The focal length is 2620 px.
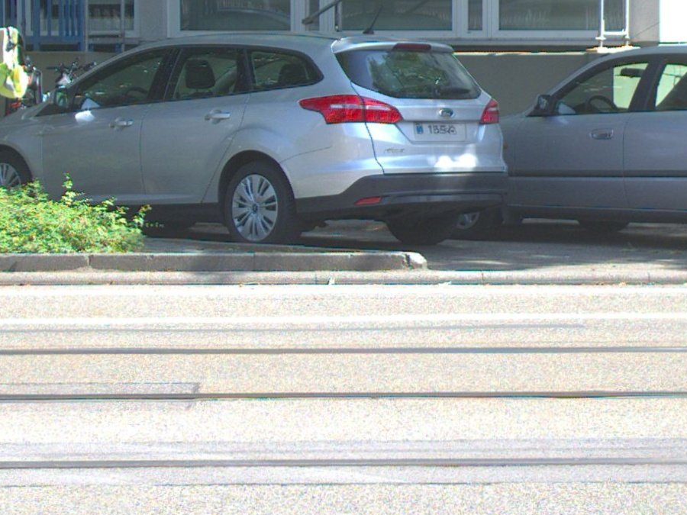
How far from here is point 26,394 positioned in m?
10.8

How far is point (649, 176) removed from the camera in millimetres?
18028

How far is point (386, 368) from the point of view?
11.3m

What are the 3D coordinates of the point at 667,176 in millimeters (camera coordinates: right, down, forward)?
(2222, -551, 17920)

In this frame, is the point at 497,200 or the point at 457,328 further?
the point at 497,200

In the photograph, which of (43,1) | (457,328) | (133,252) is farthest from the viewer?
(43,1)

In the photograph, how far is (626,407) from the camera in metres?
10.4

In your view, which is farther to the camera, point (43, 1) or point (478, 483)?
point (43, 1)

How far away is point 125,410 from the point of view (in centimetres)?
1023

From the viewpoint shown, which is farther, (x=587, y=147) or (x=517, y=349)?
(x=587, y=147)

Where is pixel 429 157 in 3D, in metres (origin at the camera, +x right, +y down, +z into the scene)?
(0.55, -0.64, 16.94)

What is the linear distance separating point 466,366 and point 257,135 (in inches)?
245

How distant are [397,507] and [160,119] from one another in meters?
10.1

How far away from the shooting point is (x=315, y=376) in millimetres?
11186

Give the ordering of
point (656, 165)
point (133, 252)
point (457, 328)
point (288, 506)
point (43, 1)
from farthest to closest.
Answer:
point (43, 1) > point (656, 165) > point (133, 252) > point (457, 328) > point (288, 506)

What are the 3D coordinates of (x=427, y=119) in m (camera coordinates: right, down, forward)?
(0.55, -0.89, 16.94)

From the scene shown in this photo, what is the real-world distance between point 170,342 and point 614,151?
653 centimetres

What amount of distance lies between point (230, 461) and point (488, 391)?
2.00m

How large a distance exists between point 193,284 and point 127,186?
9.09ft

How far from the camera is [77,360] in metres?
11.8

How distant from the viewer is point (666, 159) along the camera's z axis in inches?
705

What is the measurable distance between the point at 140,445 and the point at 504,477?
1394 millimetres

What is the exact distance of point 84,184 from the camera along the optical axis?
16.6 meters
